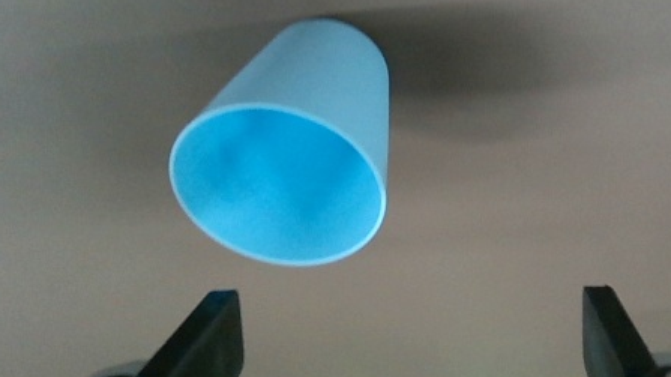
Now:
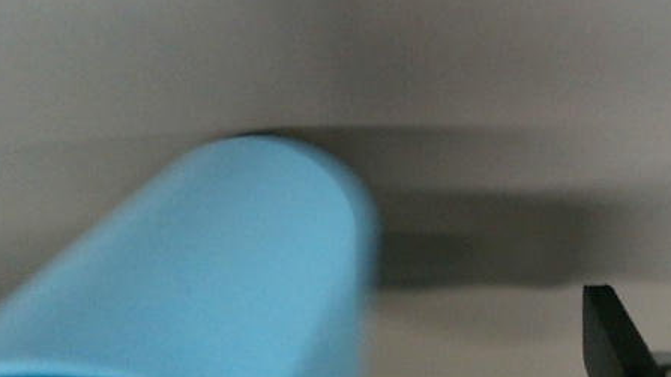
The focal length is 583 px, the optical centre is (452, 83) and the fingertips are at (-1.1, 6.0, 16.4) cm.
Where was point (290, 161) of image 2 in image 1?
[346, 32]
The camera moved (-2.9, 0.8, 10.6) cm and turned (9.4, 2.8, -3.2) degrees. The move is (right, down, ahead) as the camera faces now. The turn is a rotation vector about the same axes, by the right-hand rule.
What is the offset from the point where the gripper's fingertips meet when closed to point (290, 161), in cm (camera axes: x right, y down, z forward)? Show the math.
In image 1: (346, 32)
Lens distortion: too large to triangulate
Depth by eye ≈ 15.0 cm
Right of the camera = (x - centre x) · depth / focal length = (290 - 452) · 15.0 / 583 = -4.2 cm
Down from the camera = (y - centre y) · depth / focal length = (161 - 83) · 15.0 / 583 = 2.0 cm
From the fingertips = (right, down, depth) - fingertips = (-4.2, 2.0, 15.0) - (-1.1, 6.0, 16.4) = (-3.1, -4.0, -1.4) cm
Between the fingers? no
